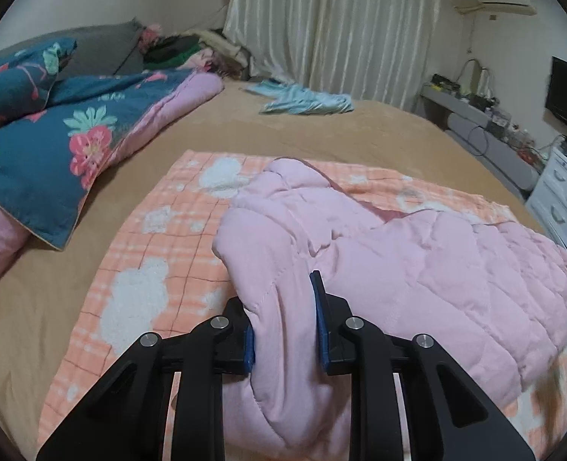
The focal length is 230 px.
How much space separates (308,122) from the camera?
75.8 centimetres

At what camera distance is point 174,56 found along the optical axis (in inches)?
47.46

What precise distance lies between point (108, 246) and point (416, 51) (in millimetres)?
3004

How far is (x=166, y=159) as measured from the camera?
491mm

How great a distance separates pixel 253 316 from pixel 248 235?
0.040 m

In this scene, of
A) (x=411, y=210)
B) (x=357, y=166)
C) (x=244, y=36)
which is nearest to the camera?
(x=411, y=210)

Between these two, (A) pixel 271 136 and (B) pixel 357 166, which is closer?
(B) pixel 357 166

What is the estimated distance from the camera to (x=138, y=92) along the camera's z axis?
526 millimetres

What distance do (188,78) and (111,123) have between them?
687 mm

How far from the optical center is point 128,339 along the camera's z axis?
0.201m

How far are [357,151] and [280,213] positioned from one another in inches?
22.25

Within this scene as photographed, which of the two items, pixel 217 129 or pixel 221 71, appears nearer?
pixel 217 129

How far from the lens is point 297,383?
72mm

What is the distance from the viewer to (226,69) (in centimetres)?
161.8

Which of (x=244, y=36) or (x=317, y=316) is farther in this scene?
(x=244, y=36)

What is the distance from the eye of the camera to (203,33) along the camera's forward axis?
54.53 inches

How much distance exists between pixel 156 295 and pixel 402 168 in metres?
0.637

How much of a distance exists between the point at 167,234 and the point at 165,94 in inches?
23.72

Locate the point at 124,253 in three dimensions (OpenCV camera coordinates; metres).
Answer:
(-0.239, 0.036, 0.291)

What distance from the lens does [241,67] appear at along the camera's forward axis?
1.675 metres

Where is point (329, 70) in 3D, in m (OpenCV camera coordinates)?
(0.483, -1.684, 2.019)

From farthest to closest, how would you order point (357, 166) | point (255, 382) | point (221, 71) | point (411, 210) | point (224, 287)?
1. point (221, 71)
2. point (357, 166)
3. point (411, 210)
4. point (224, 287)
5. point (255, 382)

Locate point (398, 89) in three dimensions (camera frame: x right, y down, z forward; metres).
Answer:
(1.313, -1.588, 2.061)
